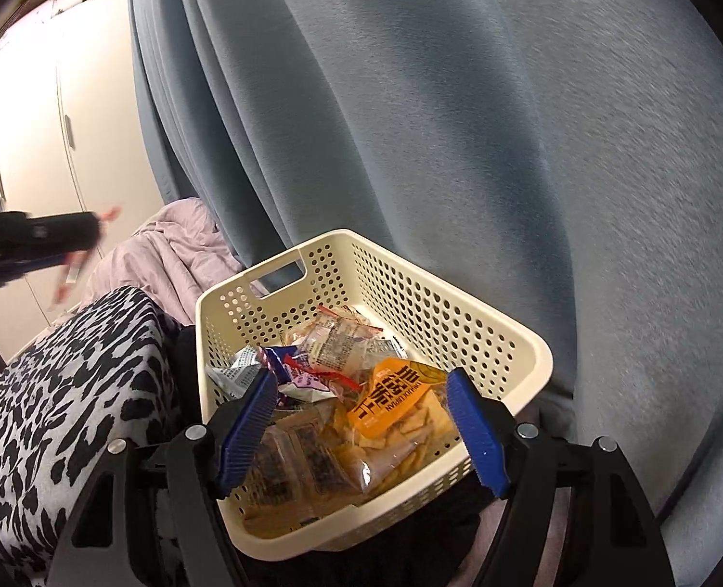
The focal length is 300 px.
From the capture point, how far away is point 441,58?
129 millimetres

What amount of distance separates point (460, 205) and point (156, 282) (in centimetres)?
77.8

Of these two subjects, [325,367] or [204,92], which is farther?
[204,92]

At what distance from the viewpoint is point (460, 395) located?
0.335 ft

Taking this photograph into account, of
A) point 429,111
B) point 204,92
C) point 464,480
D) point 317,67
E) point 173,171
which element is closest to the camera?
point 429,111

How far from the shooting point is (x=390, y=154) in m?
0.190

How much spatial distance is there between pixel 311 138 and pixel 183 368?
28.0cm

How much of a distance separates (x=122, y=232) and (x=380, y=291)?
51.36 inches

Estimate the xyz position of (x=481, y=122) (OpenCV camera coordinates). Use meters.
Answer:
(0.071, -0.102, 0.145)

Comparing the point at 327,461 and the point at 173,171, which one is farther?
the point at 173,171

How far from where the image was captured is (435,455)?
0.529 feet

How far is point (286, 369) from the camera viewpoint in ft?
0.706

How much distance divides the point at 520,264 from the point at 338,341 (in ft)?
0.460

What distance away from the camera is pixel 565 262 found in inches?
6.51

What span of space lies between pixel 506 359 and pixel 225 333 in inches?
11.33

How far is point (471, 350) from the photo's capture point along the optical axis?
20.5cm

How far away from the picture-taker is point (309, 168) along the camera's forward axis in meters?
0.310

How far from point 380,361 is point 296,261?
0.182 m

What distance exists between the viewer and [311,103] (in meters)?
0.272

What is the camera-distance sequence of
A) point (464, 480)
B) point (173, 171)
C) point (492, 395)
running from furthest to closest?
point (173, 171) → point (492, 395) → point (464, 480)

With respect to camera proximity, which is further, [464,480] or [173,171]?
[173,171]

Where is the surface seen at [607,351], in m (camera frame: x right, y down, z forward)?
(0.090, 0.021, 0.079)

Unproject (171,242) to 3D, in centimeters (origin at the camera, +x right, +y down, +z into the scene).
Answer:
(-62.6, -17.0, 82.3)
